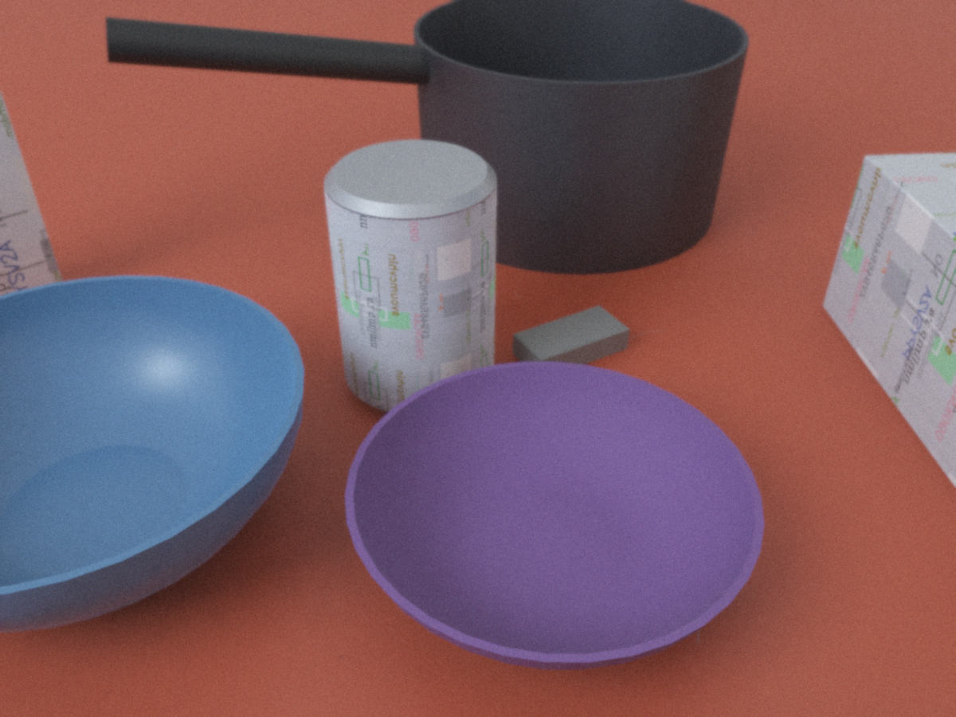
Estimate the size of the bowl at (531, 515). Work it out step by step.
True span ≈ 14.7 cm
Opposite edges: (346, 515), (762, 515)
Span in the image = 762 − 346 = 416 px
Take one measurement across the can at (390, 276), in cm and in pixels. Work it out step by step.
True span ≈ 7.1 cm
Opposite edges: (334, 282), (494, 265)
Span in the image = √((494 − 334)² + (282 − 265)²) = 161 px
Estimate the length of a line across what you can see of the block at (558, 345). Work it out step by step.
True span ≈ 5.7 cm
Opposite edges: (518, 359), (623, 324)
Span in the image = √((623 − 518)² + (359 − 324)²) = 111 px
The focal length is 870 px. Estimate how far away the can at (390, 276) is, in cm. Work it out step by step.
Distance from the camera = focal length × true span / span in the image = 870 × 7.1 / 161 = 38.4 cm
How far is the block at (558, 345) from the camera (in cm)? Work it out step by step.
Distance from the camera = focal length × true span / span in the image = 870 × 5.7 / 111 = 44.7 cm
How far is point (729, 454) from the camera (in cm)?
33.6
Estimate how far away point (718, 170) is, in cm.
52.7
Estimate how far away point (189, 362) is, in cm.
40.3
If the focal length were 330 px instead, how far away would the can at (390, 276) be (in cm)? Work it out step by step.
Distance from the camera = focal length × true span / span in the image = 330 × 7.1 / 161 = 14.6 cm
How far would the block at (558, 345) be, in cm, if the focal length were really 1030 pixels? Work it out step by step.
Distance from the camera = focal length × true span / span in the image = 1030 × 5.7 / 111 = 52.9 cm
